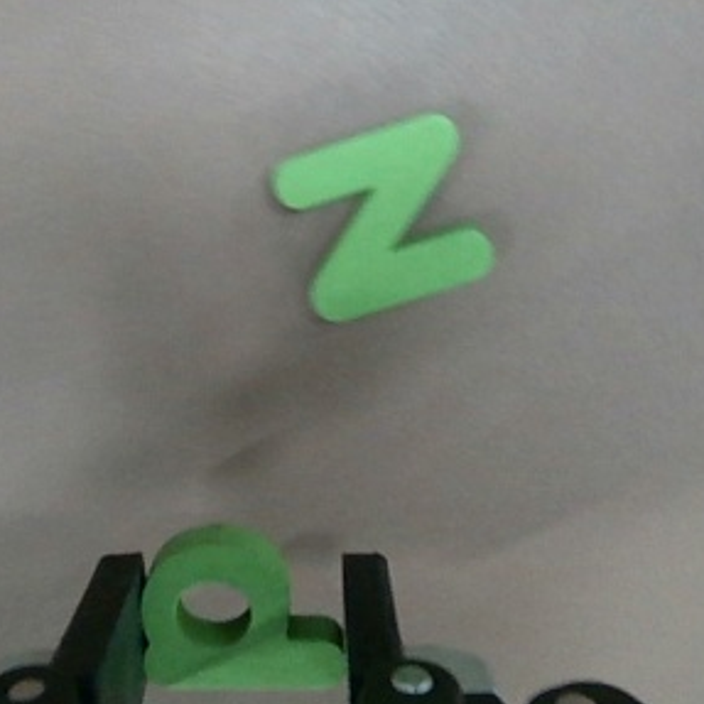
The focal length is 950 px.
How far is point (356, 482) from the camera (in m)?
0.175
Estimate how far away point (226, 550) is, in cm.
14.8
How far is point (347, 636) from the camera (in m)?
0.132
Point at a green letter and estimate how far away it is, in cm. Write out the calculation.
Location: (393, 165)
Endpoints: (356, 135), (410, 301)
Size in pixels = sqrt((410 - 356)**2 + (301 - 135)**2) = 175 px
Real size ~ 2.9 cm
Distance = focal length * real size / size in pixels = 950 * 2.9 / 175 = 15.7 cm
